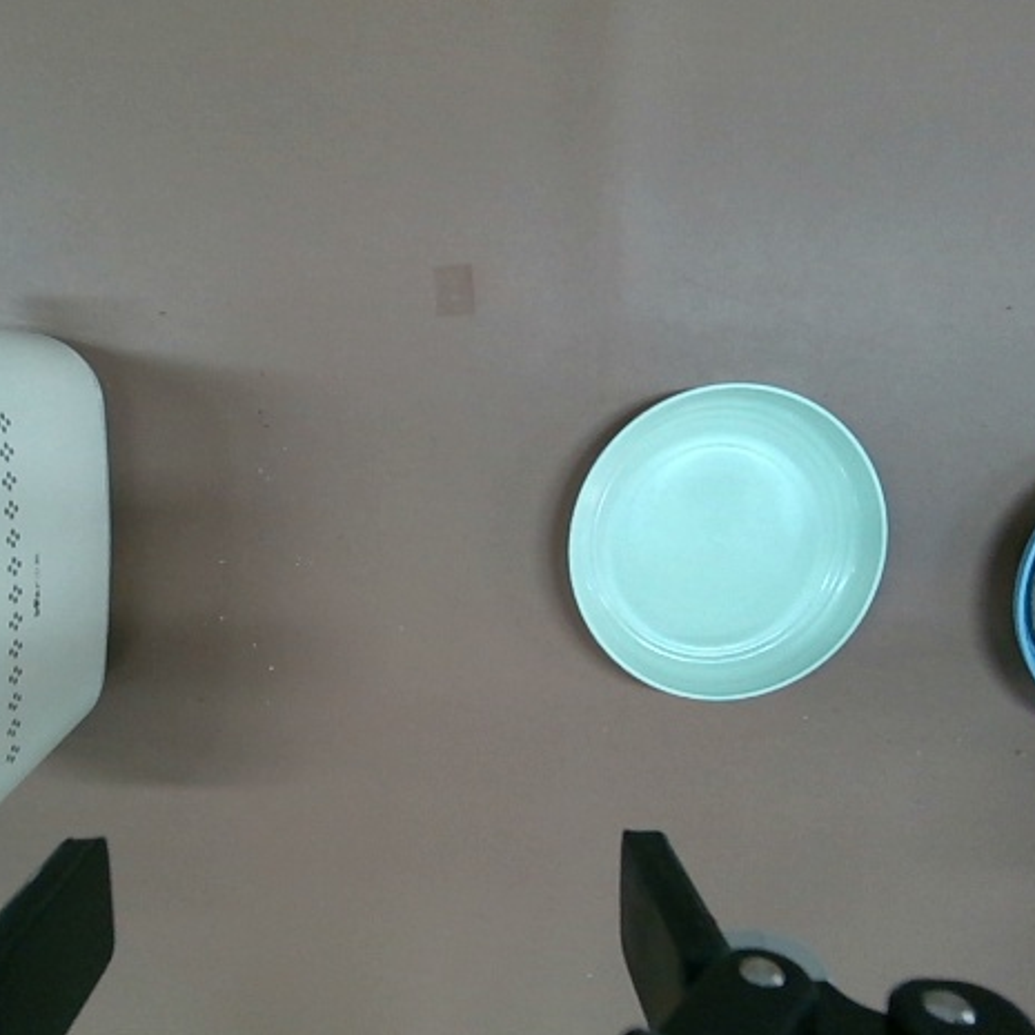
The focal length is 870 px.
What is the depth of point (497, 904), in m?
0.59
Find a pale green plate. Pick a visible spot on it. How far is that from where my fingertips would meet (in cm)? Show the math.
Where the fingertips would meet: pixel (371, 854), depth ≈ 16.4 cm
Pale green plate: pixel (726, 546), depth ≈ 54.8 cm
Forward = object depth - fingertip depth = 54.8 - 16.4 = 38.4 cm
Right of the fingertips ≈ 20.2 cm
Down from the fingertips ≈ -5.1 cm
Distance = √(forward² + right² + down²) = √(38.4² + 20.2² + (-5.1)²) = 43.7 cm
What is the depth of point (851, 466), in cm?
53.0
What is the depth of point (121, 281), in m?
0.52
